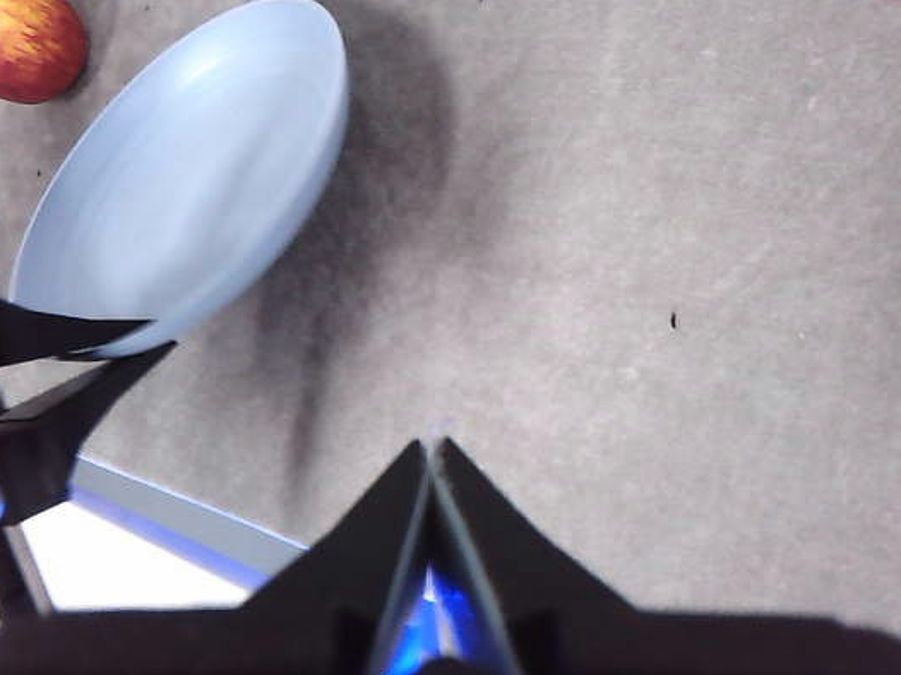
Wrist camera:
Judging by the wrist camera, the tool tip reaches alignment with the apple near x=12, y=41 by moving up.
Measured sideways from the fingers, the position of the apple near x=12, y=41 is 0.226 m to the left.
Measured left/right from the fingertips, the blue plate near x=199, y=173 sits 0.112 m to the left.
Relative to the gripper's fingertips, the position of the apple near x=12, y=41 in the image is higher.
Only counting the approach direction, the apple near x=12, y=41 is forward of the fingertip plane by 0.325 m.
